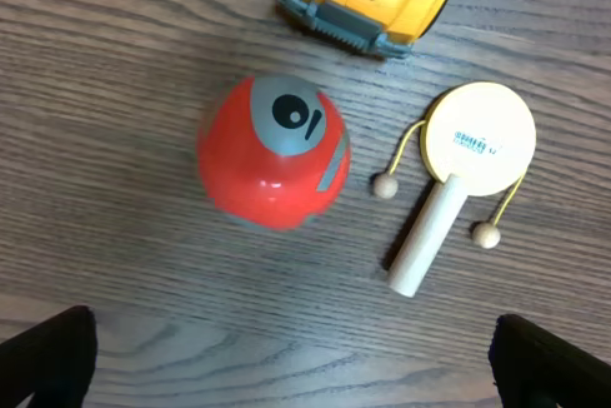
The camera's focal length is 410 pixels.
> hmm, the yellow toy truck @ (371, 0)... left of my hand or right? Reply in plain English.
The yellow toy truck @ (371, 0) is positioned to the gripper's right.
> Okay so which is closer to the fingers, the red ball-shaped toy @ (274, 143) or the small yellow drum rattle @ (479, 132)? Reply in plain English.
Of the red ball-shaped toy @ (274, 143) and the small yellow drum rattle @ (479, 132), the one with less distance to the fingertips is the red ball-shaped toy.
> how far is the yellow toy truck @ (371, 0) in front of gripper along the direction its pointing
Measure in mm. Roughly is fine. Reply in plain English.
The fingertips would come level with the yellow toy truck @ (371, 0) after a forward move of 79 millimeters.
